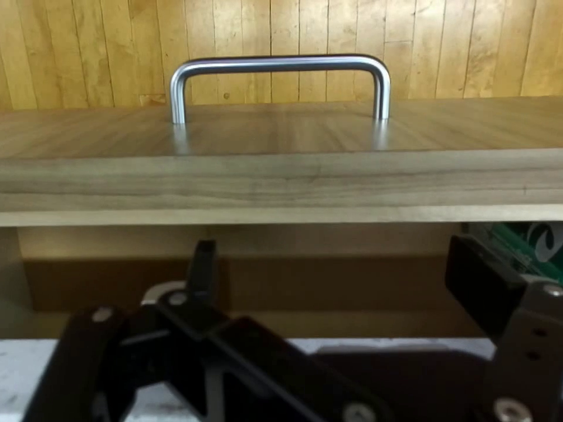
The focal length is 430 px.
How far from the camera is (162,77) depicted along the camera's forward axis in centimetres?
89.4

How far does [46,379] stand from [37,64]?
98.5cm

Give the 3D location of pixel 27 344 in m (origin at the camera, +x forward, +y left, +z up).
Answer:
(0.148, 0.091, -0.048)

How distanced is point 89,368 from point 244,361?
0.108ft

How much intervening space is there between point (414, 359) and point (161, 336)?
0.203ft

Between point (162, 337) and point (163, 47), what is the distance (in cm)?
87.6

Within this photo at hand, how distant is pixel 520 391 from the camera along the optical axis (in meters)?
0.08

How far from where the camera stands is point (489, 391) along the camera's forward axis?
0.08 metres

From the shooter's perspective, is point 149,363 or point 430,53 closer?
point 149,363

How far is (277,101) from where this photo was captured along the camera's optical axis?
0.92m

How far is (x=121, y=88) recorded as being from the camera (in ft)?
2.95

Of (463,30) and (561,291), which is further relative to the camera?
(463,30)

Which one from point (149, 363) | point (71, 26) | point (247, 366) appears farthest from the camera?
point (71, 26)

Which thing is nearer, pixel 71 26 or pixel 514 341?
pixel 514 341

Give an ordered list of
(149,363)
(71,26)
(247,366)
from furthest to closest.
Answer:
(71,26)
(149,363)
(247,366)

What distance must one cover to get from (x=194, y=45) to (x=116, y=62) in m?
0.17

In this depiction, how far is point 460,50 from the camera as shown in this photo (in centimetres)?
89.8

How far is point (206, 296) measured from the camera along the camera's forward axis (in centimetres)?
12.2

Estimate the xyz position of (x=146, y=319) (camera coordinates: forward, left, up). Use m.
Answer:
(0.113, 0.036, -0.029)

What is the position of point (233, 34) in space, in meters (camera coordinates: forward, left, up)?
(0.871, 0.099, 0.359)

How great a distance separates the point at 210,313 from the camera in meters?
0.11

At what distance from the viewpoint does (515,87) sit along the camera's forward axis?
928 mm
